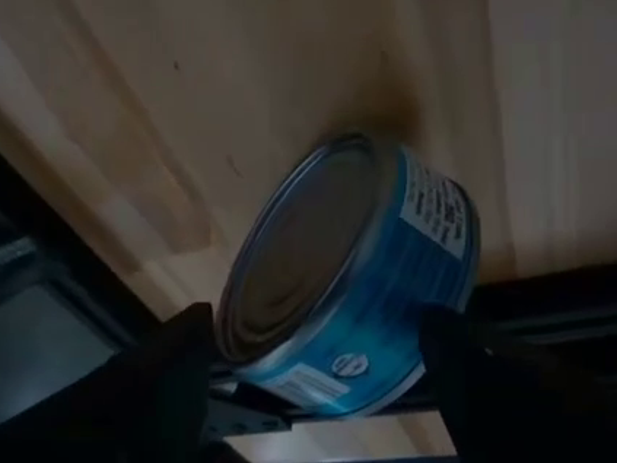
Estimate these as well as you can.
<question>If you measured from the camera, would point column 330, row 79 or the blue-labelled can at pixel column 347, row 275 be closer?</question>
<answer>the blue-labelled can at pixel column 347, row 275</answer>
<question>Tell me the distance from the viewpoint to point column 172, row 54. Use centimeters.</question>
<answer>about 14.3 cm</answer>
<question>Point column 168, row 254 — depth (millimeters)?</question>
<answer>about 206 mm</answer>
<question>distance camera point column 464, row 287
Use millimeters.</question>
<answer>about 114 mm</answer>
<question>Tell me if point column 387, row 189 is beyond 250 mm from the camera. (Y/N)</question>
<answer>N</answer>
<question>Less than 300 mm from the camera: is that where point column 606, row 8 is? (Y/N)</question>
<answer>Y</answer>
